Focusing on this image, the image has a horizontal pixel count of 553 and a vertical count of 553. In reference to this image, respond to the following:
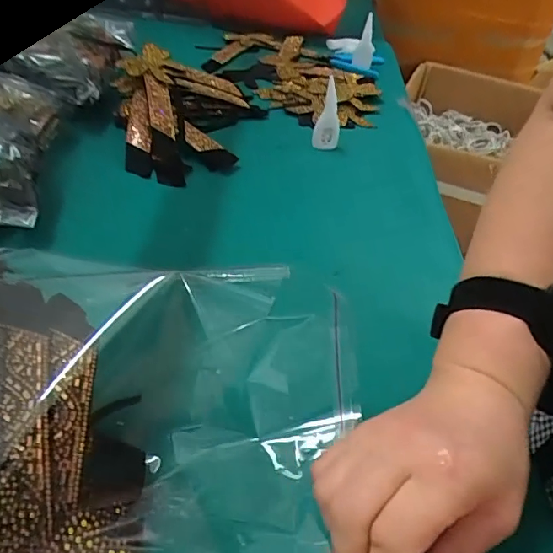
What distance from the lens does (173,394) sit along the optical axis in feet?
1.106

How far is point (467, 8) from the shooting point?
1015 mm

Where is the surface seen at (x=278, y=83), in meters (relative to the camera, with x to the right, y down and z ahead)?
(0.003, -0.295, 0.771)

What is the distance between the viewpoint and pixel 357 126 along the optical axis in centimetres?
70.5

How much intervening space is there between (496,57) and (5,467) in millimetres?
1250

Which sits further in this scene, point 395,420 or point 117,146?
point 117,146

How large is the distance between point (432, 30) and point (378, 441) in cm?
104.2

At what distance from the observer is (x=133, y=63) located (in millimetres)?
619

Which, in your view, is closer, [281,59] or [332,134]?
[332,134]

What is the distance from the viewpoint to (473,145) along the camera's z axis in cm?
109.7

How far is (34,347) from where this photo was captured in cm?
25.5

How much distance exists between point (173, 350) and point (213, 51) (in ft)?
2.164

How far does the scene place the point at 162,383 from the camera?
1.110 ft

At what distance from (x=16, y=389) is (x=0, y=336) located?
32 millimetres

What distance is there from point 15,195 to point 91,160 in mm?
146

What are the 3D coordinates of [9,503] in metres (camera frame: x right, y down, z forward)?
(-0.116, 0.099, 0.219)

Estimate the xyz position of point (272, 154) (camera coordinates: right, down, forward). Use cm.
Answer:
(-0.5, -15.6, 64.4)

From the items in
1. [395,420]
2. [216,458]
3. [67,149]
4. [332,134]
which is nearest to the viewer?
[395,420]

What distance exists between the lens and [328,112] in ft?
2.013

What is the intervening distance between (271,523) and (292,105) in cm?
58.2

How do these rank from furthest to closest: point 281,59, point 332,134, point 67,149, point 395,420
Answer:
point 281,59
point 332,134
point 67,149
point 395,420

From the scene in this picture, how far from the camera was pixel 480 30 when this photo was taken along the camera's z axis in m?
1.067

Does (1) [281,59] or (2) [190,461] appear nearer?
(2) [190,461]
